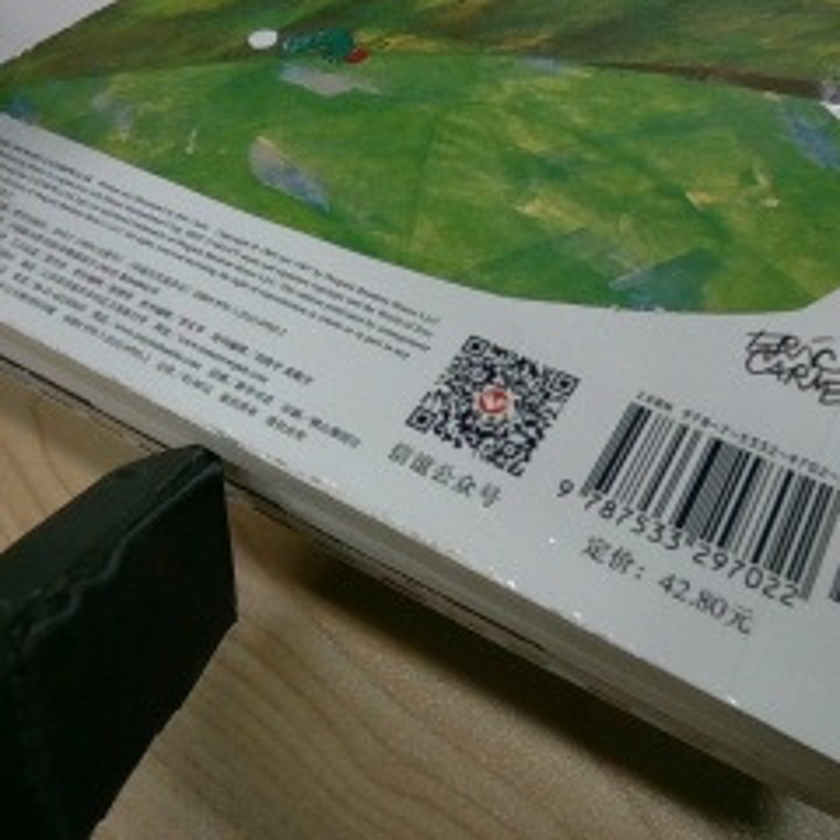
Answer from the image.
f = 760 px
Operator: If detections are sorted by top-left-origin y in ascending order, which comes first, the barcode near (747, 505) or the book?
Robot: the book
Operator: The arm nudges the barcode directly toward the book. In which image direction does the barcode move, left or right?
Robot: left
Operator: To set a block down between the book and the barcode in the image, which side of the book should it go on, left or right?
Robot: right
